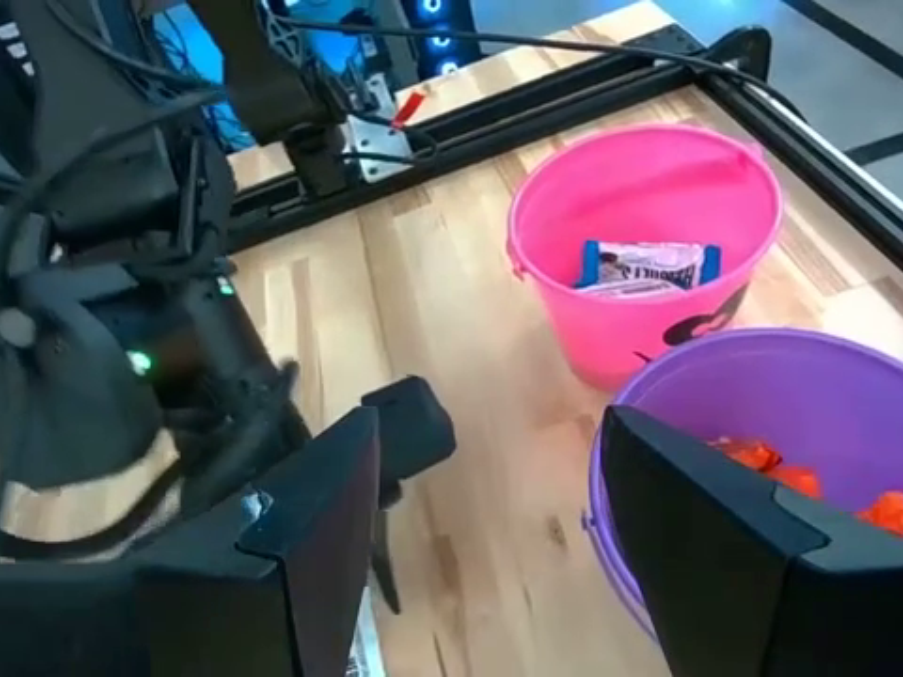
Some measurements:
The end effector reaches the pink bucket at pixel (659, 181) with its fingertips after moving thirteen centimetres right, one centimetre up and thirty-one centimetres forward.
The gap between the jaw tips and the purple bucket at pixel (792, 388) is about twenty-three centimetres.
